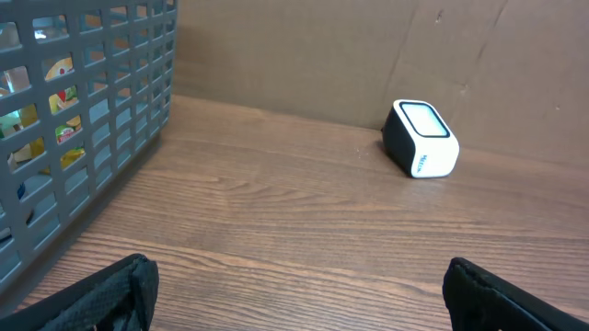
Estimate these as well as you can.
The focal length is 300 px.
The remaining forward travel before the fingers are even with the scanner located at (421, 139) is 36.3 cm.
The side offset from the fingertips to the scanner located at (421, 139) works out to 19.4 cm right.
